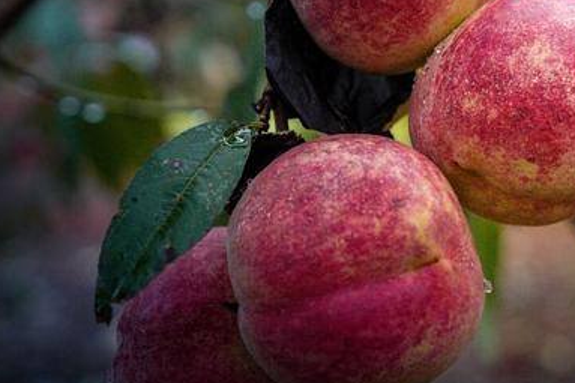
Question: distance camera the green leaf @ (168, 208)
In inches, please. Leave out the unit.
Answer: 14.7

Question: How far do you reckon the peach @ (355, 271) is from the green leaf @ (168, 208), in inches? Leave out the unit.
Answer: 2.2

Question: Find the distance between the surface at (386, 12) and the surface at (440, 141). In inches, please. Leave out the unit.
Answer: 1.6

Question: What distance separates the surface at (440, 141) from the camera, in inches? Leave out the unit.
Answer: 15.3

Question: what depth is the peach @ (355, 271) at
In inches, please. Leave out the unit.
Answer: 14.3

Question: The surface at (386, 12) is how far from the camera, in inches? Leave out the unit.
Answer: 15.5

